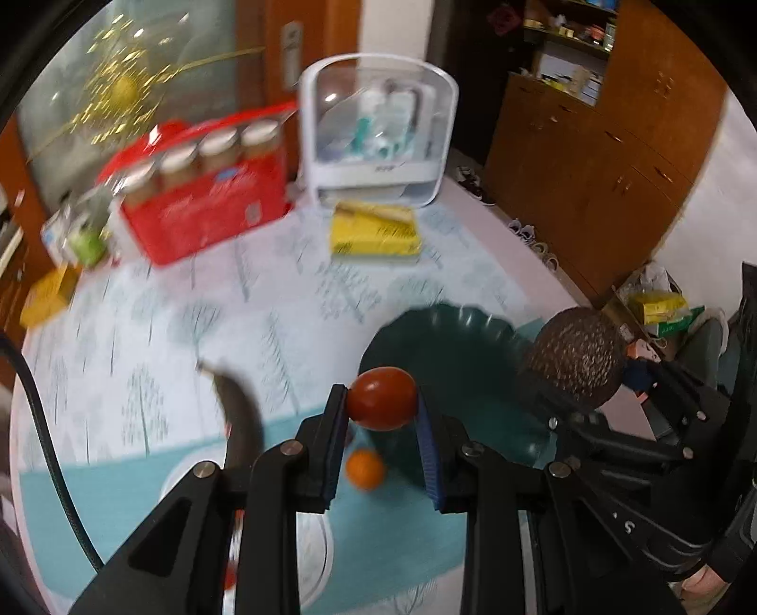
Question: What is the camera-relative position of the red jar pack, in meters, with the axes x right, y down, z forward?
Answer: [-0.275, -0.194, 0.334]

